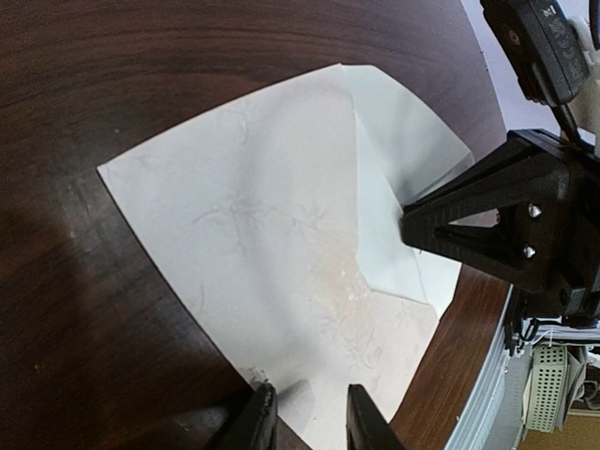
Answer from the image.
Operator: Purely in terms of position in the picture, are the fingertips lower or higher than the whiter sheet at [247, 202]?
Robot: The fingertips are lower in the picture.
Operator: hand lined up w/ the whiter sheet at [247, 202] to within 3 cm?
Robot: No.
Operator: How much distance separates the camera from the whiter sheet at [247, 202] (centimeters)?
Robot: Looking through the camera, the whiter sheet at [247, 202] is about 9.6 cm away.
